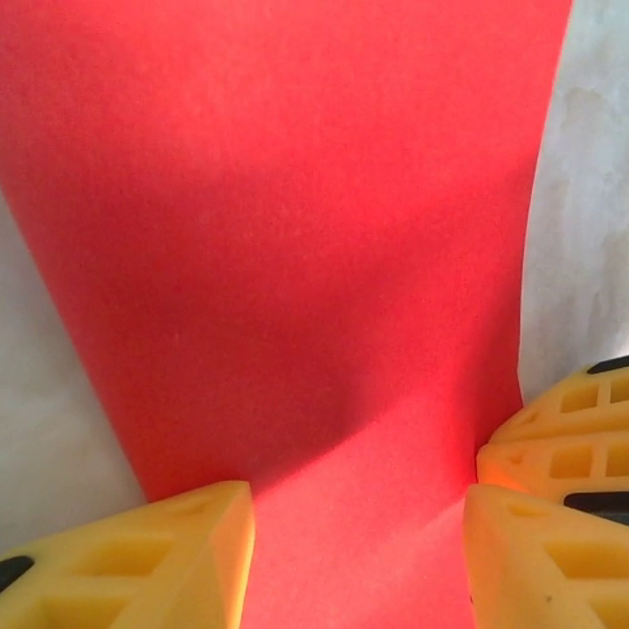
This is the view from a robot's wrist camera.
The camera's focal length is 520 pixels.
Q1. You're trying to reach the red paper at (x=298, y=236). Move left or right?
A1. I'm going with left.

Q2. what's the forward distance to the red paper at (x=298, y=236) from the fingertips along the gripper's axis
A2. 0.021 metres along the approach axis.

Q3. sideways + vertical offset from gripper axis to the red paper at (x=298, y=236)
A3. The gripper should go 0.011 metres left and 0.044 metres up.

